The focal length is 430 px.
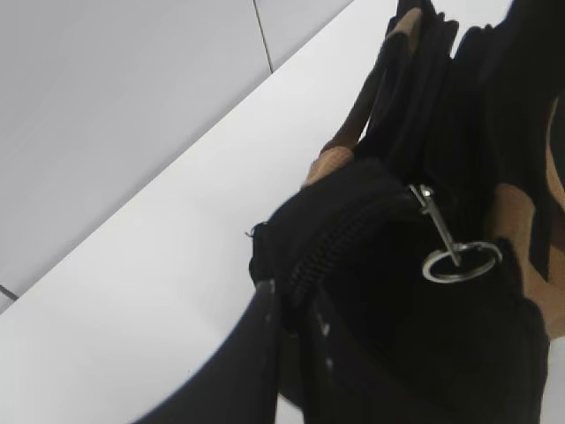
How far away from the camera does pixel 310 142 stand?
445mm

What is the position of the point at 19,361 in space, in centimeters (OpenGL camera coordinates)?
(-22.1, -13.5, -36.4)

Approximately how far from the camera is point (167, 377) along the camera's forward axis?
12.82 inches

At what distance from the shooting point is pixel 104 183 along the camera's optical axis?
452 mm

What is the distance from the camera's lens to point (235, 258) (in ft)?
1.25

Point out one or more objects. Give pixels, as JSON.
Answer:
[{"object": "zipper teeth", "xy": [335, 243]}]

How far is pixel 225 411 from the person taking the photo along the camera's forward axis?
64 millimetres

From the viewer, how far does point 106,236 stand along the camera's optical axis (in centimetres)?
42.4

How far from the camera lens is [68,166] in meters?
0.41

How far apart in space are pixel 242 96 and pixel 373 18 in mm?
189

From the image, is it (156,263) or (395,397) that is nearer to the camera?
(395,397)

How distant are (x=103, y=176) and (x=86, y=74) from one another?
0.347 feet

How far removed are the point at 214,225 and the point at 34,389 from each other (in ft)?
0.63

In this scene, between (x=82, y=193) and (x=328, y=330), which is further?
(x=82, y=193)

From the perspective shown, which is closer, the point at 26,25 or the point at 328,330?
the point at 328,330

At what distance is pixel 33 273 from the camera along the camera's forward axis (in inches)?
16.90

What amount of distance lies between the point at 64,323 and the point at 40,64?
0.22 metres

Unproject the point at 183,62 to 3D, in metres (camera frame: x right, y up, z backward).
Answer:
(-0.109, 0.146, -0.464)
